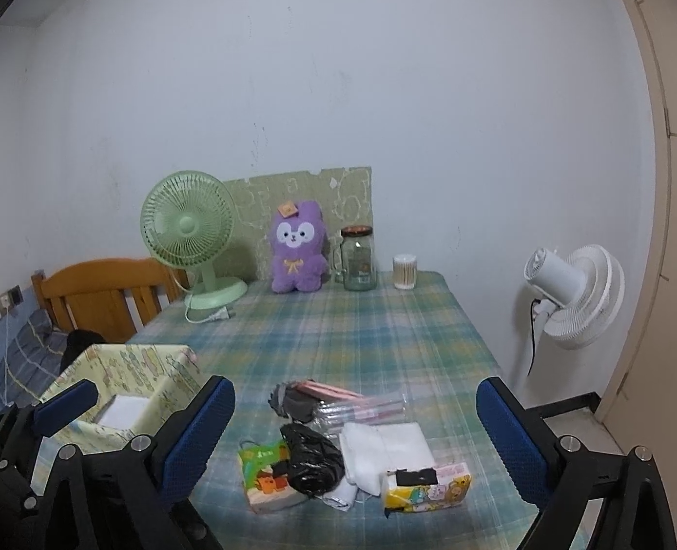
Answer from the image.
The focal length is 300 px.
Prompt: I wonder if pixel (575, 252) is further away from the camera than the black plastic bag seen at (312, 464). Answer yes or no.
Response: Yes.

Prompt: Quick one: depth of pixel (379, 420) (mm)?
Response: It's 303 millimeters away.

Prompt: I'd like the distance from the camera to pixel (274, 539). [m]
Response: 0.180 meters, roughly.

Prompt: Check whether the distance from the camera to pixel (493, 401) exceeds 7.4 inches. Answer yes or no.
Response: No.

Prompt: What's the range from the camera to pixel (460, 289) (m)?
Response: About 0.794 meters.

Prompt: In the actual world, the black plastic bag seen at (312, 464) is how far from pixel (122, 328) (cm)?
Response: My estimate is 101.9 centimeters.

